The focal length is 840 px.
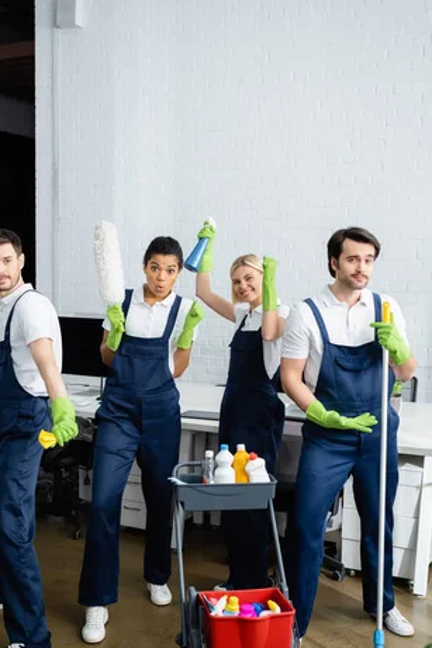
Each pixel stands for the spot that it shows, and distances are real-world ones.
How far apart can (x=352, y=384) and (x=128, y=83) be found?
3.62 m

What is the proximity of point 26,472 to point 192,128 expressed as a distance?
11.3 feet

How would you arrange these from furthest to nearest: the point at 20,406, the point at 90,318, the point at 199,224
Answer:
1. the point at 199,224
2. the point at 90,318
3. the point at 20,406

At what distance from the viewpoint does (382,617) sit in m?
3.22

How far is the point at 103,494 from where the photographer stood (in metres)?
3.28

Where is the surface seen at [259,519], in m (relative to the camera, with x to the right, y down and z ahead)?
(0.18, 0.81, 3.45)

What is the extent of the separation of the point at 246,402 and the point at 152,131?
2993 millimetres

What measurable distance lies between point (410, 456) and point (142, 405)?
127cm

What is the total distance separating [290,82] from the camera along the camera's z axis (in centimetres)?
548

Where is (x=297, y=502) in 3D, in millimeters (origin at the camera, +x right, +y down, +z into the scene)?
(306, 669, 3112)

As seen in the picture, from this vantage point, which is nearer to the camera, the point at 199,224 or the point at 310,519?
the point at 310,519

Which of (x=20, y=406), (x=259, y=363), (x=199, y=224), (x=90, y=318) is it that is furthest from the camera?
(x=199, y=224)

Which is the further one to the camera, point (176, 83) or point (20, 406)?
point (176, 83)

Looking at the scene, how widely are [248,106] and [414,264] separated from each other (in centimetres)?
153

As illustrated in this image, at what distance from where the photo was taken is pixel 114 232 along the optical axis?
3.34 meters

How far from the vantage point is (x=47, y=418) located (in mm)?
2998

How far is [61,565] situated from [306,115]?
3174 mm

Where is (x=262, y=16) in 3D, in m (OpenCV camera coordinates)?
(0.30, -2.01, 5.56)

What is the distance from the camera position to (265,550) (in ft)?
11.4

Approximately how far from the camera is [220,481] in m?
2.91

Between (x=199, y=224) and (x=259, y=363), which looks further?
(x=199, y=224)

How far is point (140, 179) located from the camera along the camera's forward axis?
5.96m

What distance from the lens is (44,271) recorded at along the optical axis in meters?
6.27
